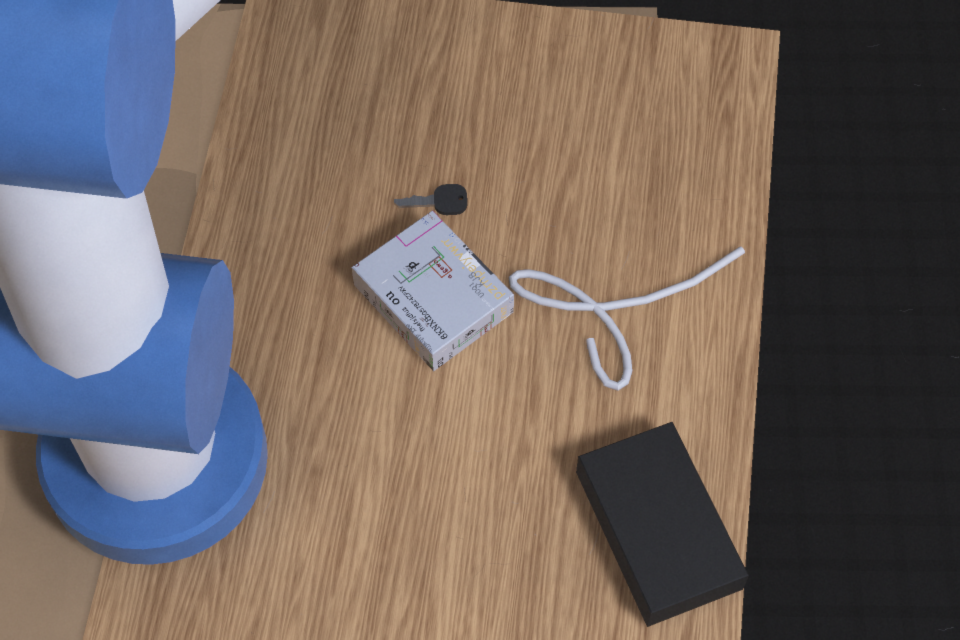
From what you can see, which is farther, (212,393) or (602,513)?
(602,513)

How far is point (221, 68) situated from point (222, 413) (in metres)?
0.299

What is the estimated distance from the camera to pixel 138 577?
1041 millimetres

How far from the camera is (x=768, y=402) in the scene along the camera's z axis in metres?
1.971

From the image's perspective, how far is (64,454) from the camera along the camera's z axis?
3.420ft

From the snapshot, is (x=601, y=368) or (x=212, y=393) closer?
(x=212, y=393)

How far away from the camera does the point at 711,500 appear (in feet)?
3.399

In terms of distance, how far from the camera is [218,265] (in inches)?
36.29

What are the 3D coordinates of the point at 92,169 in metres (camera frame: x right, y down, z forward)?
(-0.162, -0.063, 0.702)

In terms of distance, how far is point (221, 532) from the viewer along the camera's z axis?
1.041 metres

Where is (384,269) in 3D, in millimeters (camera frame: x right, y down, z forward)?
(-64, -34, 1115)

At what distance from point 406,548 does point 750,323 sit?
279 millimetres

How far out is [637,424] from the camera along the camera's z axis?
1090 mm

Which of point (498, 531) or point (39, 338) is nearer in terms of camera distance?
point (39, 338)

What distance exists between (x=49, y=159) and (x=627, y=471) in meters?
0.468

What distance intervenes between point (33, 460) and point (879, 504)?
112.1 centimetres

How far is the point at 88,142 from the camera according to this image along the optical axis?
690mm
